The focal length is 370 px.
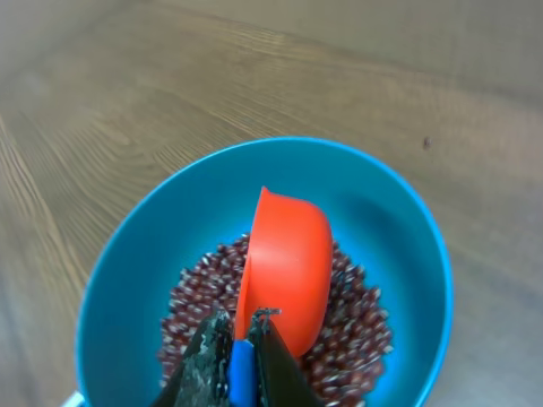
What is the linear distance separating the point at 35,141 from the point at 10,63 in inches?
13.18

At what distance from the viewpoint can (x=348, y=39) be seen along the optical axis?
42.6 centimetres

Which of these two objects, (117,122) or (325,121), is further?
(117,122)

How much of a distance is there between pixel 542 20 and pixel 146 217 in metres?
0.309

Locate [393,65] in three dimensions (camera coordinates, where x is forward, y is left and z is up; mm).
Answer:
(398, -129, 148)

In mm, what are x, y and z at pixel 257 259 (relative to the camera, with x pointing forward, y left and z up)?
(116, 5, -18)

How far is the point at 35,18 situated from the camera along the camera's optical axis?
69.7cm

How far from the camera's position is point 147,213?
0.691ft

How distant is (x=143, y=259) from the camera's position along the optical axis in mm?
212

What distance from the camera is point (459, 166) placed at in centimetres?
29.5

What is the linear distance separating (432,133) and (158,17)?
584mm

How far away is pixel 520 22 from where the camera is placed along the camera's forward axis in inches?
11.19

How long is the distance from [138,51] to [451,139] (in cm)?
52.2

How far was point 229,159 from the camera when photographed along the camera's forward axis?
0.713ft

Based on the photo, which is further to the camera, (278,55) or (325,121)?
(278,55)

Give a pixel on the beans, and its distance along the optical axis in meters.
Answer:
[198,304], 0.210 meters

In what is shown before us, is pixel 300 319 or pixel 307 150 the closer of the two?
pixel 300 319

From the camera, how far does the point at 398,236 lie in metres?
0.180
